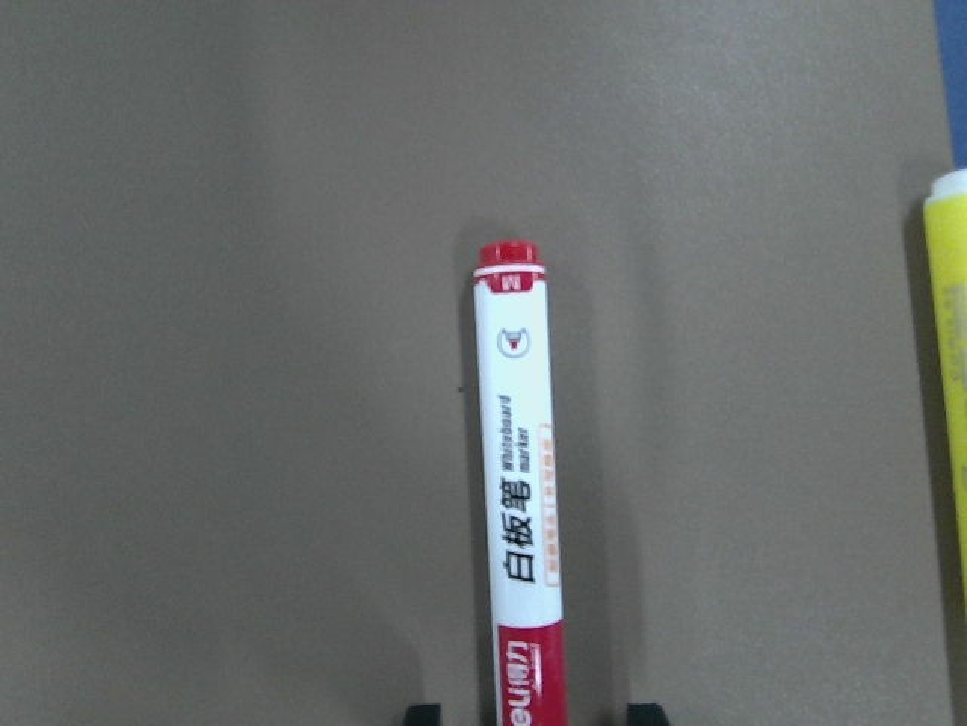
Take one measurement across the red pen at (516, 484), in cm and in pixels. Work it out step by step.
Actual size ≈ 1.5 cm
Edges: (483, 486), (554, 482)
Apparent size = √((554 − 483)² + (486 − 482)²) = 71 px
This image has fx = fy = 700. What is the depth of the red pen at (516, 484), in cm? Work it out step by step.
Depth = focal length × actual size ÷ apparent size = 700 × 1.5 ÷ 71 = 14.8 cm
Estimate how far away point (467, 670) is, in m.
0.157
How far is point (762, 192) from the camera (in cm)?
16.0
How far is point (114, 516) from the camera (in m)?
0.158
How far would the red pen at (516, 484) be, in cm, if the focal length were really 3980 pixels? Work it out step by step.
Depth = focal length × actual size ÷ apparent size = 3980 × 1.5 ÷ 71 = 84.1 cm
